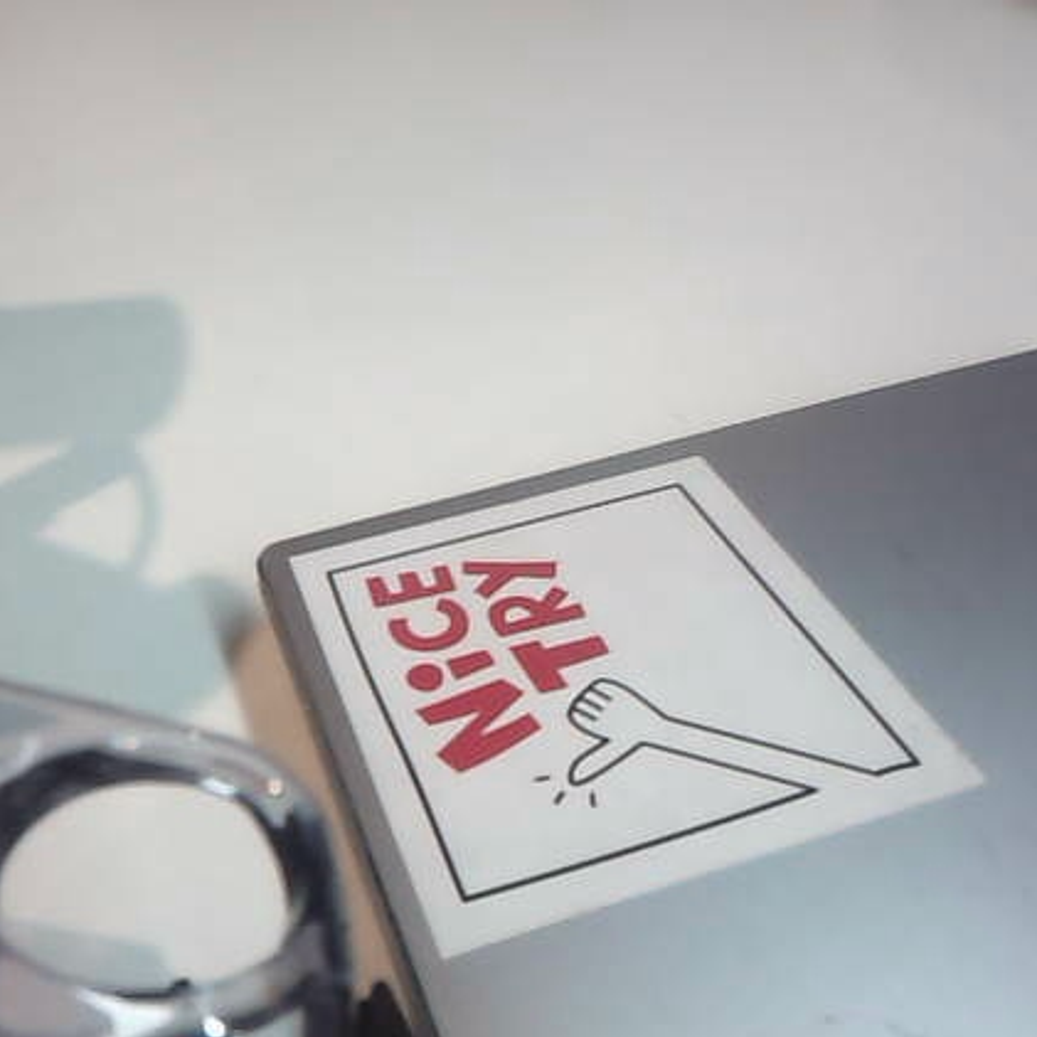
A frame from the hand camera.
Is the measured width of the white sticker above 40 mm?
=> Yes.
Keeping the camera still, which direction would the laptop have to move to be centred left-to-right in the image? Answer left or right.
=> Left.
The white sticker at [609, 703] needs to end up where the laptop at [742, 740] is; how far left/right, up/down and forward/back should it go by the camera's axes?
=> 20 mm right, 5 mm down, 7 mm back.
